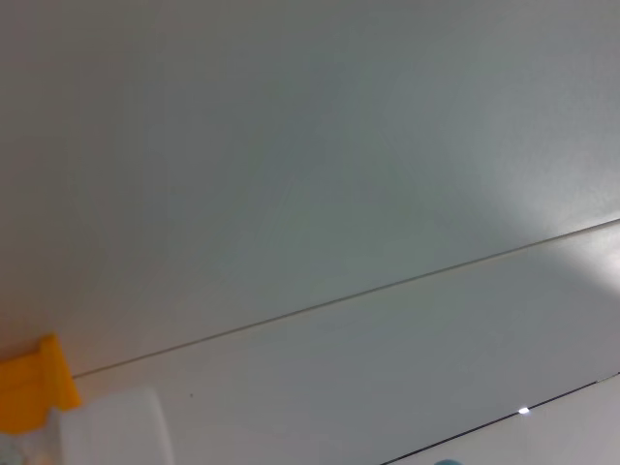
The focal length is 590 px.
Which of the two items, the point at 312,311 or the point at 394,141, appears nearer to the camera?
the point at 394,141

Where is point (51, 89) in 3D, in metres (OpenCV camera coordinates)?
(-0.133, -0.077, 0.315)

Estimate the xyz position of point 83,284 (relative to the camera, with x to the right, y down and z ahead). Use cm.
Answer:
(-15.3, 3.5, 41.5)

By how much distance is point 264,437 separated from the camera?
2.189 feet

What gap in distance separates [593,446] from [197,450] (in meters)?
0.593

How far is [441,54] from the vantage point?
394mm

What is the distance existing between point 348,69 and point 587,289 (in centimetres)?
48.9

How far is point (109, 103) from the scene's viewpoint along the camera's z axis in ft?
1.088

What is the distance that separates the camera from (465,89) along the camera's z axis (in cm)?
42.3

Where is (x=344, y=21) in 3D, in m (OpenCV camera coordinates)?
(0.024, -0.126, 0.351)

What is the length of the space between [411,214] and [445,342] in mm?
236

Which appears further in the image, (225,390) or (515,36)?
(225,390)

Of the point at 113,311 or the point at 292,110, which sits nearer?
the point at 292,110

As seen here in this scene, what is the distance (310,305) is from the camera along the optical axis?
530 mm

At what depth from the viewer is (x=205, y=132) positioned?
36.7 centimetres

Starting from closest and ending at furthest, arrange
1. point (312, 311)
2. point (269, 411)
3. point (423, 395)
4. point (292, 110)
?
point (292, 110)
point (312, 311)
point (269, 411)
point (423, 395)

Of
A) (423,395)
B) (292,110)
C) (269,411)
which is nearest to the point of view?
(292,110)

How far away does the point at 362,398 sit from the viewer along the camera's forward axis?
0.691 meters

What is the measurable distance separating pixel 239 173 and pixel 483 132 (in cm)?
19.6

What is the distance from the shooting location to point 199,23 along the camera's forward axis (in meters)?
0.319

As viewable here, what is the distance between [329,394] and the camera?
0.654 meters

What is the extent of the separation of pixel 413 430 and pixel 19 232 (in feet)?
1.994

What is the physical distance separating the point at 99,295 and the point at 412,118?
10.17 inches
